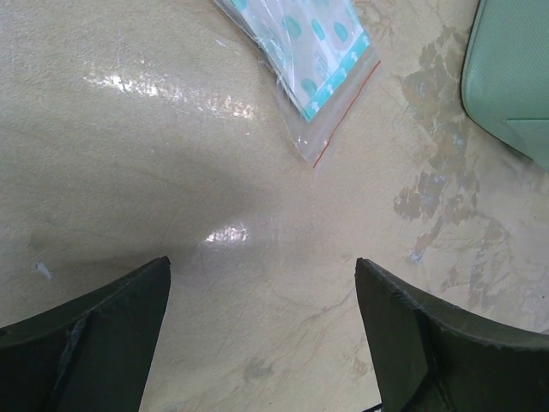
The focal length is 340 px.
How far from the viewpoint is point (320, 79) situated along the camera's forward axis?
0.594 feet

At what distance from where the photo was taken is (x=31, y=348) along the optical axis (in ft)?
0.208

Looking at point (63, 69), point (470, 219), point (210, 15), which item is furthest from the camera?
point (470, 219)

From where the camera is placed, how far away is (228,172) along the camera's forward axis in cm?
17.0

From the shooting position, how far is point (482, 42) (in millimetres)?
249

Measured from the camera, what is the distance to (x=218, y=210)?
0.171m

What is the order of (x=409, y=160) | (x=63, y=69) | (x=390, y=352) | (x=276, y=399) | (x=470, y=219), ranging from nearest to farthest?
(x=390, y=352)
(x=63, y=69)
(x=276, y=399)
(x=409, y=160)
(x=470, y=219)

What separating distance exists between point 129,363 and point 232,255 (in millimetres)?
83

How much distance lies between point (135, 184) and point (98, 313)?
0.072 m

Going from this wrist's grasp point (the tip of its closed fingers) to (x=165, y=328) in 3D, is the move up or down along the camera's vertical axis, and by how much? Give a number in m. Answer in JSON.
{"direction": "down", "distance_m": 0.036}

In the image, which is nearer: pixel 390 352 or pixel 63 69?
pixel 390 352

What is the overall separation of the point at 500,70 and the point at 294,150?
17.5 centimetres

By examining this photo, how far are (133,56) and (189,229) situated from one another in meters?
0.080

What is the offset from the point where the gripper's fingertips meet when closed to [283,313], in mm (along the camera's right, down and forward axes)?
(10, 42, 63)

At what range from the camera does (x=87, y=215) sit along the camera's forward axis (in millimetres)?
138

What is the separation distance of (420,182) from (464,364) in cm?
21.9

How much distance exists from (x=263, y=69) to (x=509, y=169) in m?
0.305

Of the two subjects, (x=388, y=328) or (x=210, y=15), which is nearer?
(x=388, y=328)

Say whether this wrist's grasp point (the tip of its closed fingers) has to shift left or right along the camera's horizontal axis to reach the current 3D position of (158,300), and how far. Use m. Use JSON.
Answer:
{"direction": "left", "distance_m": 0.040}

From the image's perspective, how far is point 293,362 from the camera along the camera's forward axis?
0.740 ft

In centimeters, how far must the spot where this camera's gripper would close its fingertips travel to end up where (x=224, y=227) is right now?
3.7

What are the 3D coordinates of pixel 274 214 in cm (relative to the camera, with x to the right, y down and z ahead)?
(-0.3, 0.3, 19.1)

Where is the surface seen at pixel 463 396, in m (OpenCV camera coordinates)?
(0.036, 0.037, 0.064)

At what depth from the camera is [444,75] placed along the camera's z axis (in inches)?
9.88

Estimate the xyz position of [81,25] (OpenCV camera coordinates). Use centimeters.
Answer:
(-7.4, -6.9, 12.4)

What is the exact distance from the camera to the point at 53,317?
83 millimetres
